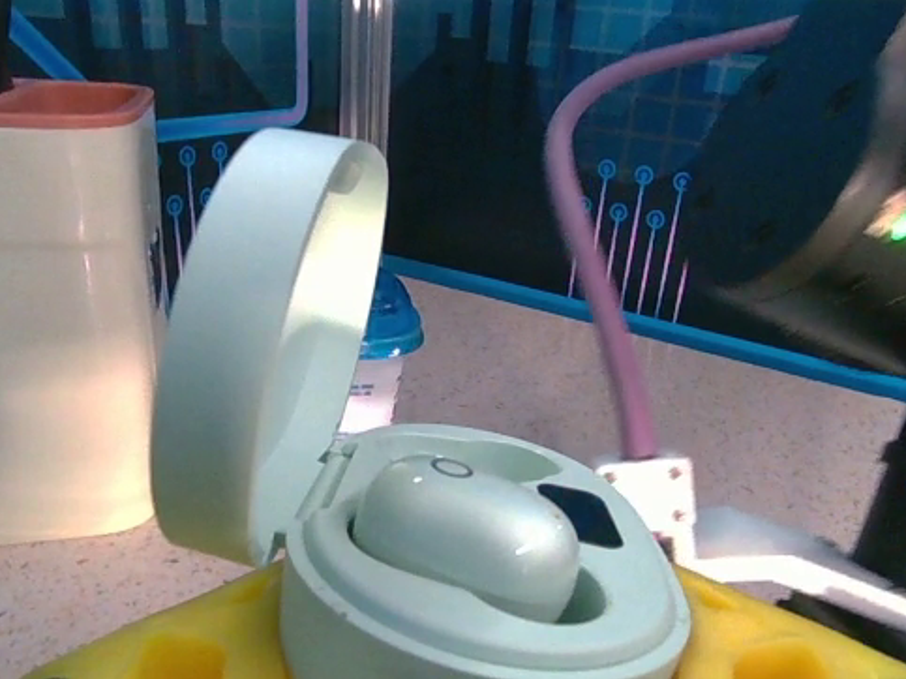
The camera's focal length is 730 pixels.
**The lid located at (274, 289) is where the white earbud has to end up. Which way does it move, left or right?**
left

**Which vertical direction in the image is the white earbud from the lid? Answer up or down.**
down

